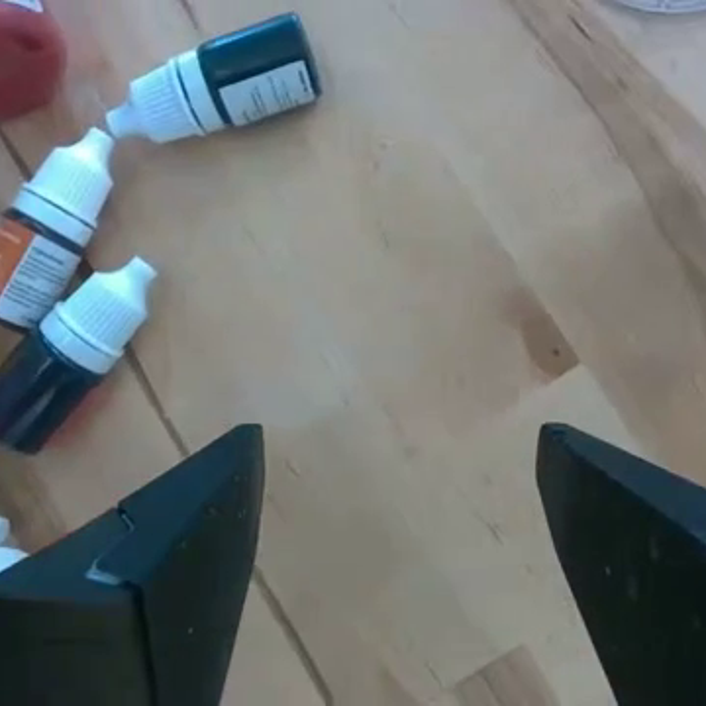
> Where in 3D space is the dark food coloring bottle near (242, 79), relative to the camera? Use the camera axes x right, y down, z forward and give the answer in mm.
(-24, -58, 136)
